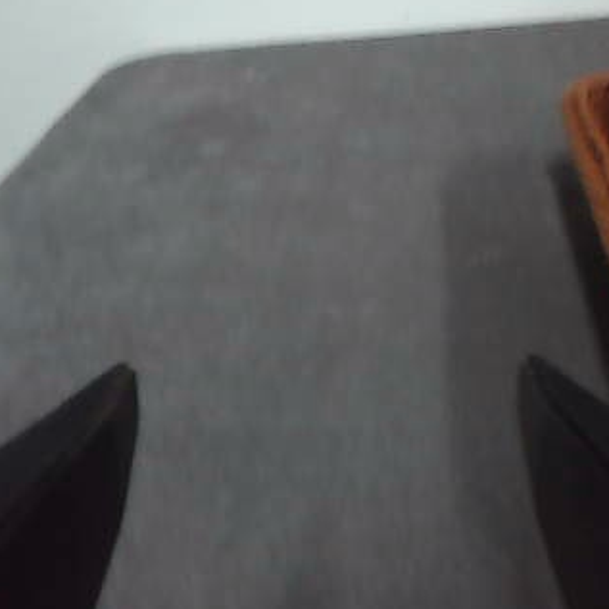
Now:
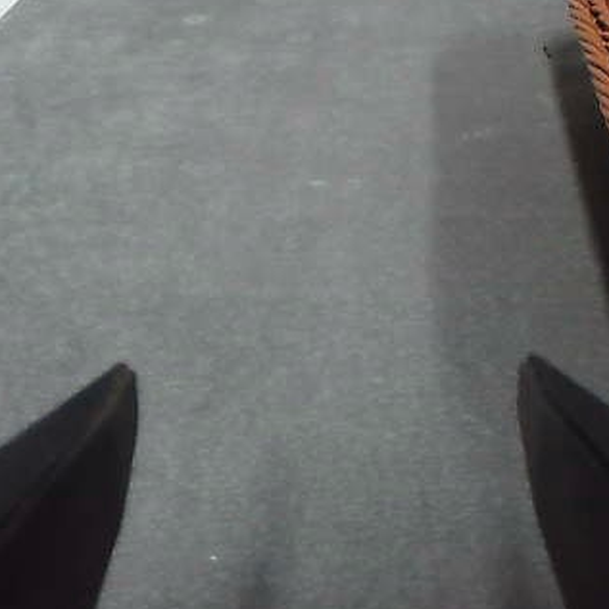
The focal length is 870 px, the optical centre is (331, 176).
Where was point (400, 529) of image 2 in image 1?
out of view
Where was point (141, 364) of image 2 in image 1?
[165, 502]
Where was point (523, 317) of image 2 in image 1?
hidden
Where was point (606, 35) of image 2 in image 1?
[602, 162]
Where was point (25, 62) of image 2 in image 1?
[52, 194]
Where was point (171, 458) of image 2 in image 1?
[197, 599]
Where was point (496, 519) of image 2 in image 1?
out of view
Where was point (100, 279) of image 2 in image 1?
hidden
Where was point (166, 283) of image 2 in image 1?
[188, 416]
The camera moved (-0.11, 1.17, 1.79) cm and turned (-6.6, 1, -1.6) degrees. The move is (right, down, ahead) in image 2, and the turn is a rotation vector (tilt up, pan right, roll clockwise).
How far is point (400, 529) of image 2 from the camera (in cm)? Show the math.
Same point in image 1: out of view, so can't triangulate
Depth ≈ 23.4 cm
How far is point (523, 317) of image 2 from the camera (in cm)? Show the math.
Same point in image 1: hidden, so can't triangulate
Depth ≈ 29.8 cm
